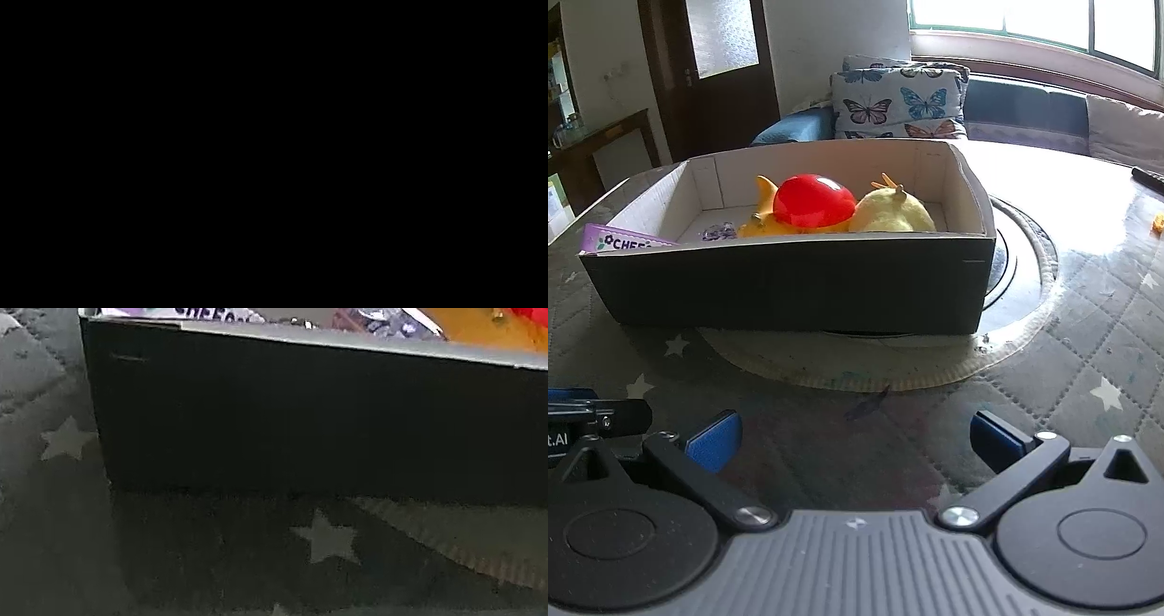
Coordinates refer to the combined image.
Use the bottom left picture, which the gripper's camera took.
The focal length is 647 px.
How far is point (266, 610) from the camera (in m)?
0.196
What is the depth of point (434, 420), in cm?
19.4
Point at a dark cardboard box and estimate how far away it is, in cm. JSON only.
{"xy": [438, 432], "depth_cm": 19.9}
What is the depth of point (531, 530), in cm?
22.9
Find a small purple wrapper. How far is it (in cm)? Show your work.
Location: (385, 315)
Edge pixels: (333, 309), (424, 315)
Apparent size = √((424 − 333)² + (315 − 309)²) = 91 px
True size ≈ 3.3 cm
Distance from the camera = focal length × true size ÷ apparent size = 647 × 3.3 ÷ 91 = 23.5 cm
